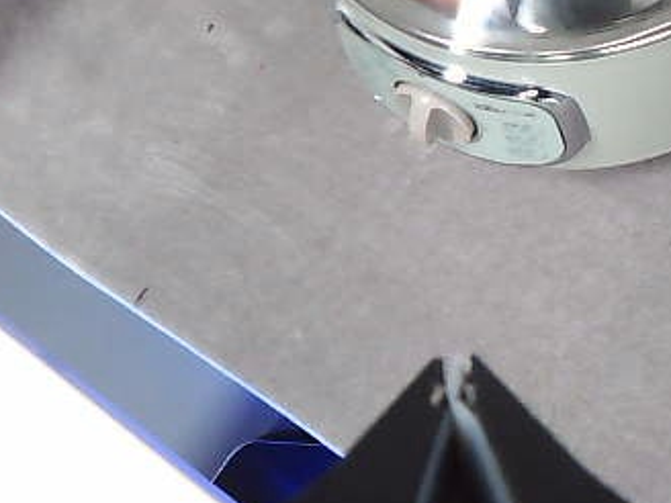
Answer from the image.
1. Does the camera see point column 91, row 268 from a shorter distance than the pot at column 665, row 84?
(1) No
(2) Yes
1
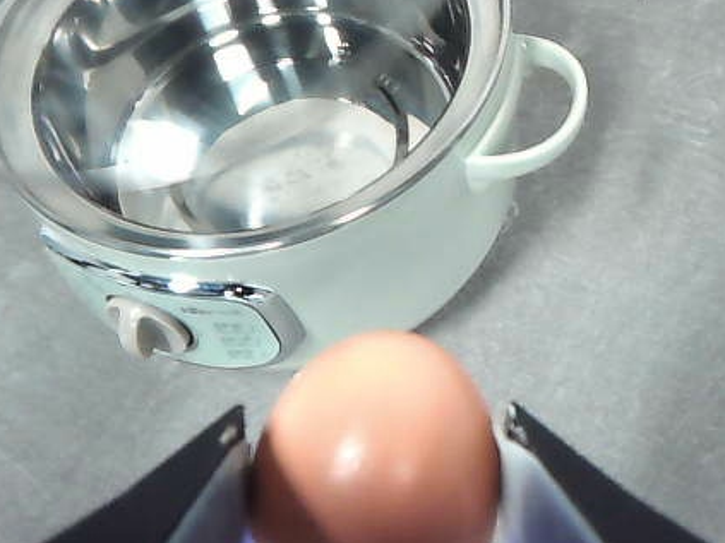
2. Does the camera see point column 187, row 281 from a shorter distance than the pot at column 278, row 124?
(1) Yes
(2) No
1
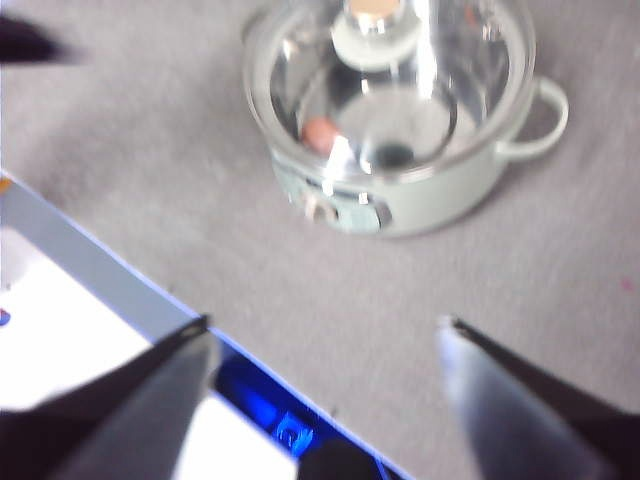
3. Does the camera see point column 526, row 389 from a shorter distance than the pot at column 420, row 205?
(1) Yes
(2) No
1
